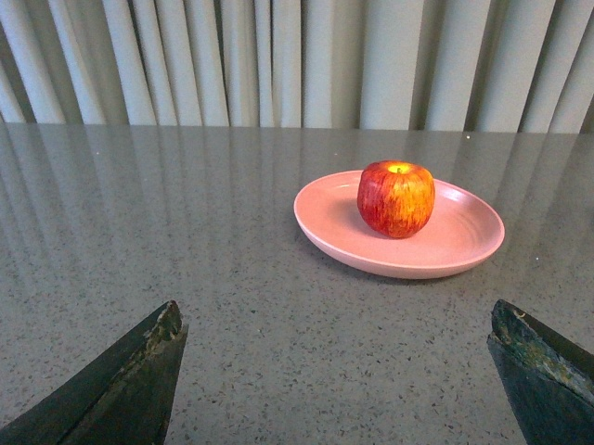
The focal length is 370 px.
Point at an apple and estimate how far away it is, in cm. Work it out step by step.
Pixel: (396, 189)
Opposite edges: (357, 199), (434, 199)
Span in pixels = 434 - 357 = 77 px
Physical span: about 6.9 cm
Distance from the camera = focal length * physical span / span in pixels = 370 * 6.9 / 77 = 33.2 cm
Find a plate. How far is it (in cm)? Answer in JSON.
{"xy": [462, 234], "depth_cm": 35.4}
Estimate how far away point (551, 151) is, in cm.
62.2
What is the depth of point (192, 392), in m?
0.209
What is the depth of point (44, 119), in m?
0.711
